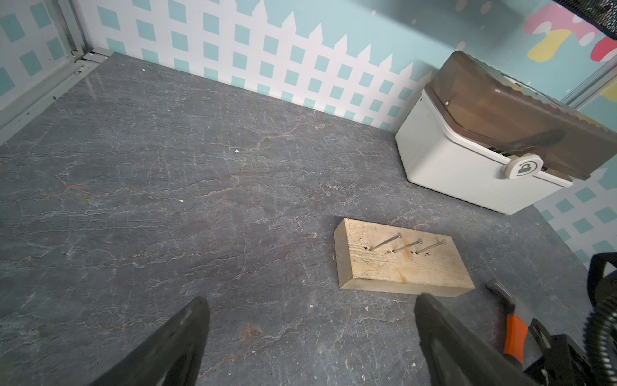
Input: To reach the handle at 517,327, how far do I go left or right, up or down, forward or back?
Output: Right by 31.1 centimeters; down by 23.5 centimeters; forward by 13.7 centimeters
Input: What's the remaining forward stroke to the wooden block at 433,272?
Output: 15.8 centimeters
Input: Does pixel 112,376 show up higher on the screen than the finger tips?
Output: No
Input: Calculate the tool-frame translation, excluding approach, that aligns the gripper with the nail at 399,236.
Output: Right by 11.9 centimeters; down by 9.8 centimeters
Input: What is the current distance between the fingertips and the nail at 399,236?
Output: 22.9 centimeters
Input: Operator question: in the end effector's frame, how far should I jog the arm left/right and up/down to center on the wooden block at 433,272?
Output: Right by 17.3 centimeters; down by 14.9 centimeters
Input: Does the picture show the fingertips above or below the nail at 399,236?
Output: Below
